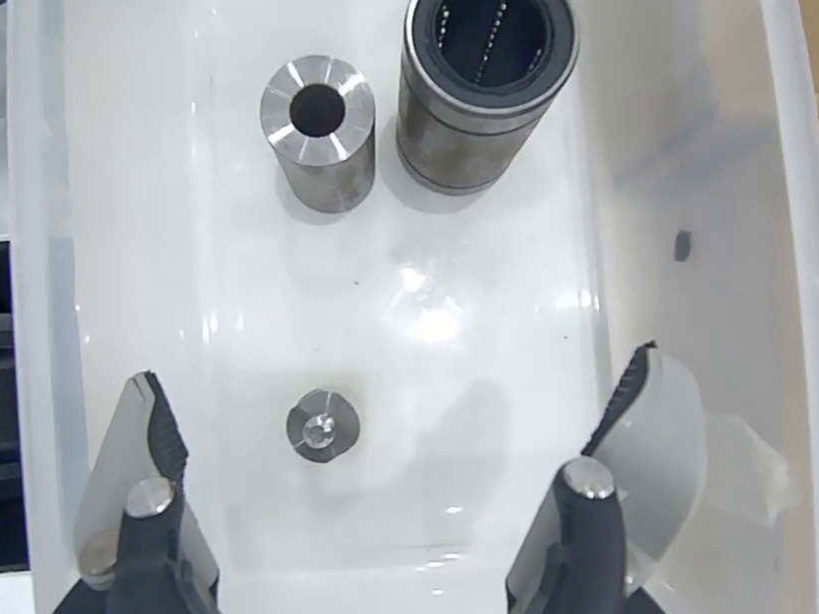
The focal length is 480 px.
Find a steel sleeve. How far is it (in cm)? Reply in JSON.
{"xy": [322, 134], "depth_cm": 16.9}
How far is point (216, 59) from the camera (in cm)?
20.5
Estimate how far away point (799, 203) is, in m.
0.109
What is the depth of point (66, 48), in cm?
12.4
